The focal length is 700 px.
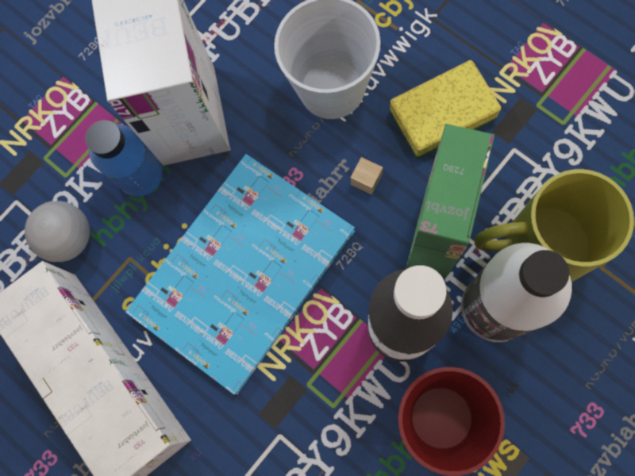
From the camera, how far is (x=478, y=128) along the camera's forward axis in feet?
2.216

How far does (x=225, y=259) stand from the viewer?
649 millimetres

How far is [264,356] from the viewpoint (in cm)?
64.3

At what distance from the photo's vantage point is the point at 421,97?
660 mm

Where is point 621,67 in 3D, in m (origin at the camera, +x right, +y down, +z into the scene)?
(0.294, -0.165, 0.682)

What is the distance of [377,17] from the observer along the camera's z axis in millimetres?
711

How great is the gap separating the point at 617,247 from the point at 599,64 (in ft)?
0.747

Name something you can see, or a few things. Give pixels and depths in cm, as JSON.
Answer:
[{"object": "cup", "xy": [328, 54], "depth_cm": 69.0}, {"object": "mug", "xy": [571, 221], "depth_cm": 64.7}, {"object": "block", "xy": [366, 175], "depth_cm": 65.1}, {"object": "box", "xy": [160, 78], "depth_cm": 54.1}]

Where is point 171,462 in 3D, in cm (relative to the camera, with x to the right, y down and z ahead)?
(-13.1, 20.1, 62.7)

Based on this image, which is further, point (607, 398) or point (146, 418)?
point (607, 398)

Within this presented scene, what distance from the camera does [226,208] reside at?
2.166 feet

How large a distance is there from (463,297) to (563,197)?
0.124 metres

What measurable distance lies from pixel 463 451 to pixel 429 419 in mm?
44

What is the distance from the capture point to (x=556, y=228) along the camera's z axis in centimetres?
64.7

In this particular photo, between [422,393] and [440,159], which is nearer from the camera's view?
[440,159]

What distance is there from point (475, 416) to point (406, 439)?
87mm

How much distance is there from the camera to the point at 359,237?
66.1 cm

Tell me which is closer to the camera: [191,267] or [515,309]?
[515,309]
